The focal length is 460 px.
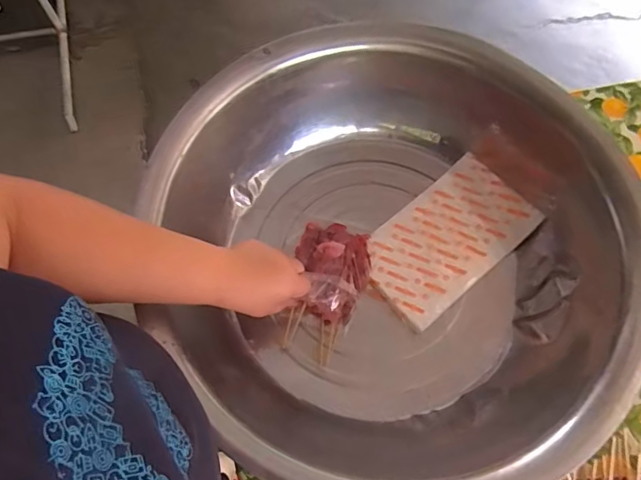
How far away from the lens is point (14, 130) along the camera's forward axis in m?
1.532

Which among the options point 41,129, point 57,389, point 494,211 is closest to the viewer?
point 57,389

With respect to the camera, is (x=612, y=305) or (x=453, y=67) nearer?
(x=612, y=305)

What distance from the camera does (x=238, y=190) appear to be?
0.692 metres

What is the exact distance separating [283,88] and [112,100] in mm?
1154

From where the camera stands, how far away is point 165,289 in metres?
0.461

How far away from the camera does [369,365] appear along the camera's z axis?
0.636 meters

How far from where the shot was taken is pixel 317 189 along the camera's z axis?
723 millimetres

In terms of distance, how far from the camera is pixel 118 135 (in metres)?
1.527

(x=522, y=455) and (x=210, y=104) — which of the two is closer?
(x=522, y=455)

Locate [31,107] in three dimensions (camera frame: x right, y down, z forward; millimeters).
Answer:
(-975, -447, 1524)

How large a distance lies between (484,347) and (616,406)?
6.79 inches

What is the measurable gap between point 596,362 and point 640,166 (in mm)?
411

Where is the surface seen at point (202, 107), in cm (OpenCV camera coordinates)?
(-15.5, -17.3, 60.3)

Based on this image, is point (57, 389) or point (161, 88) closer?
point (57, 389)

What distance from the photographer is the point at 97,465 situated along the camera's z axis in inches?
8.80

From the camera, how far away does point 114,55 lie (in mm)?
1637

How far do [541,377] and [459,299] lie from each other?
0.149 meters

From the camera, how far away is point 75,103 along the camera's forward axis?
156.0cm

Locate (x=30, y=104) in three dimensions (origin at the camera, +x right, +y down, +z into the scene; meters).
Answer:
(-0.978, -0.458, 1.525)

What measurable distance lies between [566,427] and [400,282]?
26.7 cm

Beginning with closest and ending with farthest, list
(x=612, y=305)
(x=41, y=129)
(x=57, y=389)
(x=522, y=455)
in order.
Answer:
(x=57, y=389), (x=522, y=455), (x=612, y=305), (x=41, y=129)

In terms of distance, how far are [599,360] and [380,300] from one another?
0.268 m
